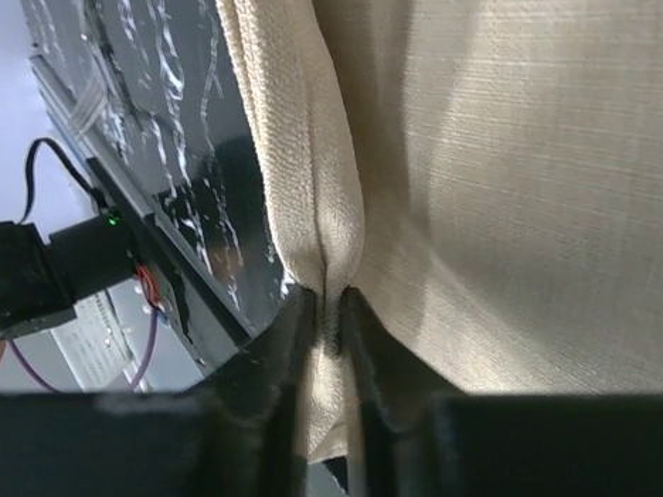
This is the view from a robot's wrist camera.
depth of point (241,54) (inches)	5.3
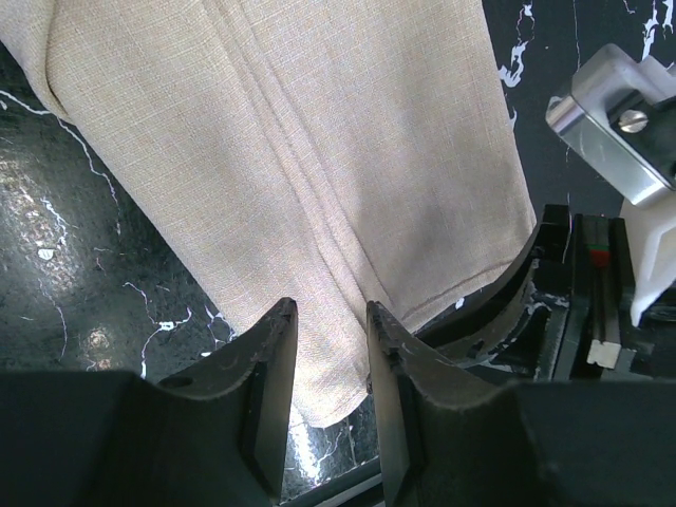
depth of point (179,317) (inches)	7.6
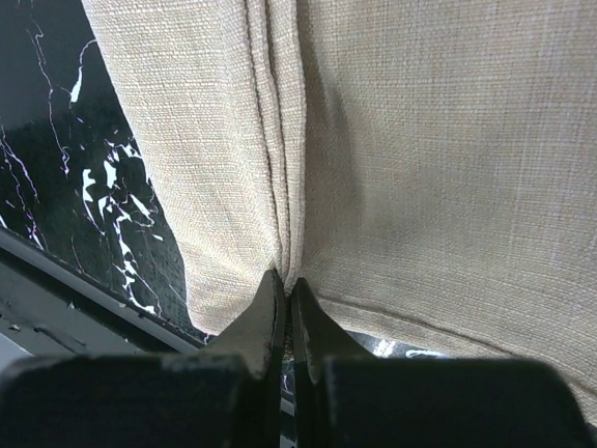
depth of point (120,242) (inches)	8.3
